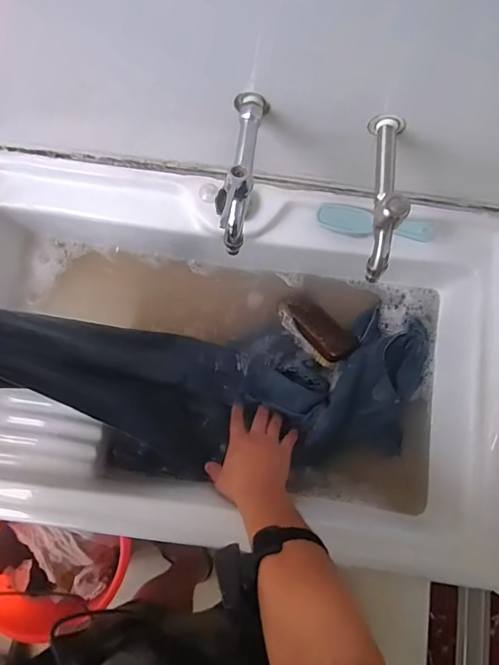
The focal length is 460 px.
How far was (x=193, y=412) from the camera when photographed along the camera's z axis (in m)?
0.71

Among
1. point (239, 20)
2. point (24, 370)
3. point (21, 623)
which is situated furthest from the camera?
point (239, 20)

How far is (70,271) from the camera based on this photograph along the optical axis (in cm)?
77.3

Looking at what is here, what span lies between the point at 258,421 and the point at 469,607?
117.6 cm

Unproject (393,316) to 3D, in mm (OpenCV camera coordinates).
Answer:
(242, -27, 764)

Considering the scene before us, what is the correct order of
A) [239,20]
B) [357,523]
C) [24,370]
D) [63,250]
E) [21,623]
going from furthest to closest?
[239,20] > [21,623] > [63,250] > [357,523] > [24,370]

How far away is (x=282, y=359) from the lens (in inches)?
29.15

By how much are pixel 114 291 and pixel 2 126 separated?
0.65 m

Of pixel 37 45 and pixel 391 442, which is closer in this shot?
pixel 391 442

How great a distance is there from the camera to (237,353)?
2.420ft

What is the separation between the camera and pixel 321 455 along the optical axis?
71.8cm

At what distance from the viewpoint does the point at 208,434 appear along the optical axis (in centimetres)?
71.1

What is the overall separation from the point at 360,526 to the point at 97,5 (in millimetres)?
1377

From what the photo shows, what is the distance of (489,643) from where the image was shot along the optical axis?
133.7 cm

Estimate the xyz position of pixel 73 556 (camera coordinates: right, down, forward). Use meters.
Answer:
(-0.417, 0.532, 1.085)

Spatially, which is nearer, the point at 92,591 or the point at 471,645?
the point at 92,591

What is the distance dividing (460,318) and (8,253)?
0.71 m

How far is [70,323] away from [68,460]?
0.31m

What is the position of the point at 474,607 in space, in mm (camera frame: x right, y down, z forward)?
(676, 827, 1371)

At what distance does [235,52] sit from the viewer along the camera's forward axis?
1.34m

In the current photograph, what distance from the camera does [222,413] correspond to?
0.72m

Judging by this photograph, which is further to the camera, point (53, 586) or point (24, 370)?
point (53, 586)

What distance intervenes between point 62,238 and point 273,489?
50.5 centimetres
